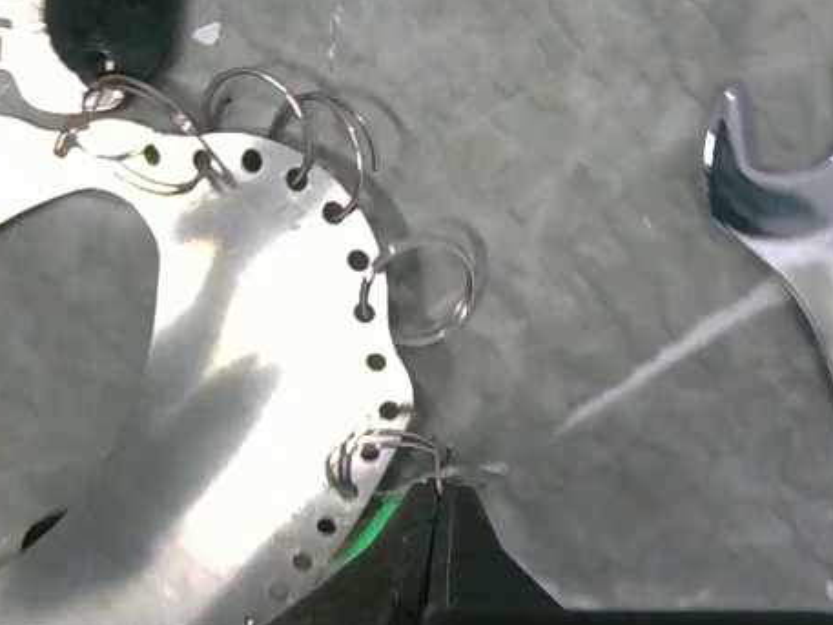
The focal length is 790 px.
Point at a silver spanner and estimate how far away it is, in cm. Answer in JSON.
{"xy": [801, 215], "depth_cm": 14.4}
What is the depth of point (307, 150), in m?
0.146
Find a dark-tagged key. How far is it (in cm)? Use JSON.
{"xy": [115, 2], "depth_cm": 13.9}
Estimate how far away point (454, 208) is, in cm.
15.1
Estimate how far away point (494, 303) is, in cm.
15.8
